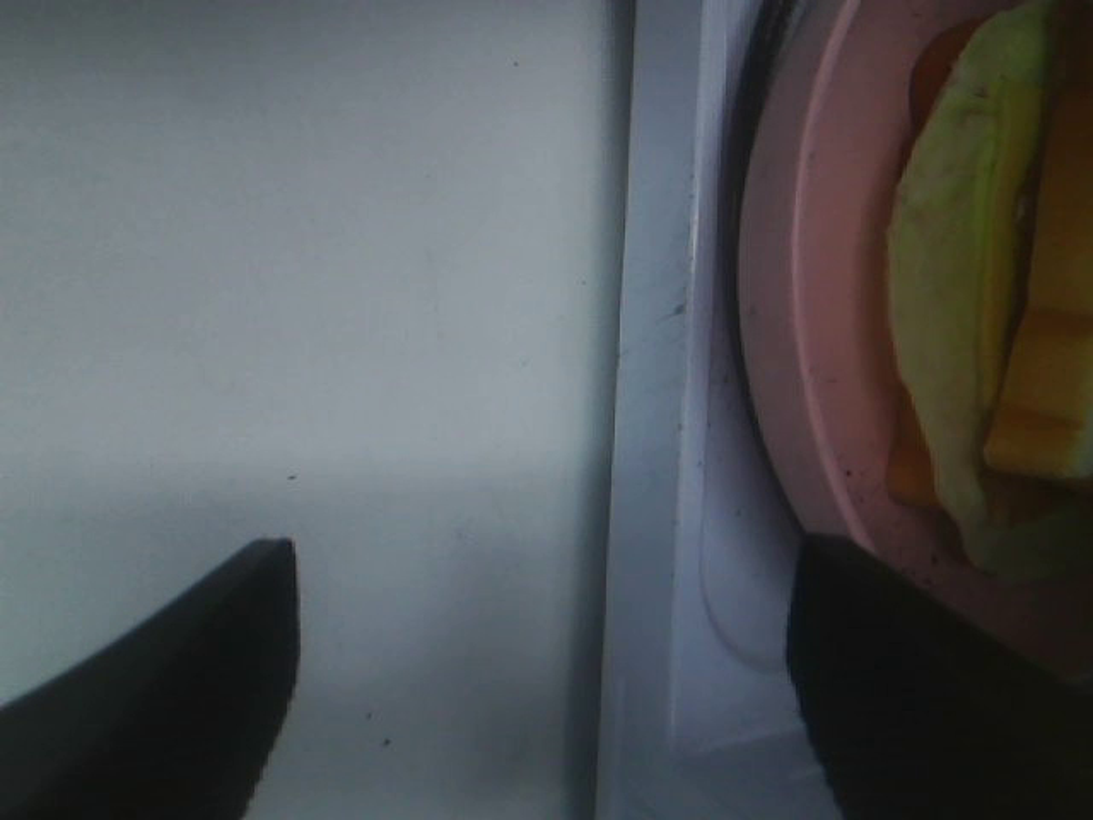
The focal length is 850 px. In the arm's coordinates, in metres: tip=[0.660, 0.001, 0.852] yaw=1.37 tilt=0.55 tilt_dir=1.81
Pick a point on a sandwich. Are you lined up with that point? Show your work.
Sandwich: at (984, 291)
Spot straight below the gripper: (328, 448)
Error right in the picture ≈ 0.147 m
Error up in the picture ≈ 0.039 m
Picture right, in the arm's axes = (cos(yaw), sin(yaw)) = (cos(1.37), sin(1.37)) = (0.199, 0.980)
Picture up, in the arm's axes = (-sin(yaw), cos(yaw)) = (-0.980, 0.199)
Move = error right * picture right + error up * picture up = 0.147 * (0.199, 0.980) + 0.039 * (-0.980, 0.199) = (-0.009, 0.152) m
Goal = tip + move = (0.660, 0.001) + (-0.009, 0.152) = (0.651, 0.153) m
Distance to move = sqrt((-0.009)^2 + 0.152^2) = 0.152 m
Lined up (within 0.02 m)? 0.152 >= 0.02, so no
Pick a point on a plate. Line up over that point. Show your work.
Plate: at (805, 327)
Spot straight below the gripper: (328, 448)
Error right in the picture ≈ 0.073 m
Error up in the picture ≈ 0.034 m
Picture right, in the arm's axes = (cos(yaw), sin(yaw)) = (cos(1.37), sin(1.37)) = (0.199, 0.980)
Picture up, in the arm's axes = (-sin(yaw), cos(yaw)) = (-0.980, 0.199)
Move = error right * picture right + error up * picture up = 0.073 * (0.199, 0.980) + 0.034 * (-0.980, 0.199) = (-0.019, 0.078) m
Goal = tip + move = (0.660, 0.001) + (-0.019, 0.078) = (0.641, 0.079) m
Distance to move = sqrt((-0.019)^2 + 0.078^2) = 0.080 m
Lined up before the move (within 0.02 m)? 0.080 >= 0.02, so no
